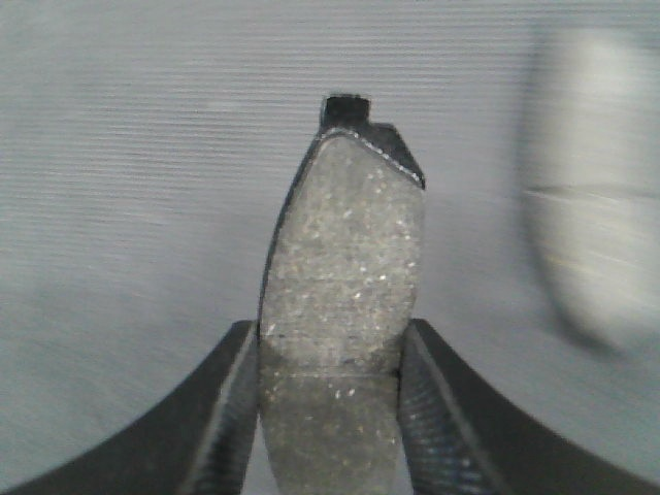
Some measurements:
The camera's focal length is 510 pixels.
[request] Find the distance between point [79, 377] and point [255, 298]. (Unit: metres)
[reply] Around 0.083 m
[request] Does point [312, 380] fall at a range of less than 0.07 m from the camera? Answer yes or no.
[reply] No
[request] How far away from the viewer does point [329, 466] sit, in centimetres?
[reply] Around 11.8 cm
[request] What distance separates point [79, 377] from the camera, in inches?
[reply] Around 8.3 in
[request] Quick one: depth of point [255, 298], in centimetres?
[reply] Around 19.9 cm
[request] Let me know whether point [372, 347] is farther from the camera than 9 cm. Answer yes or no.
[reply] Yes
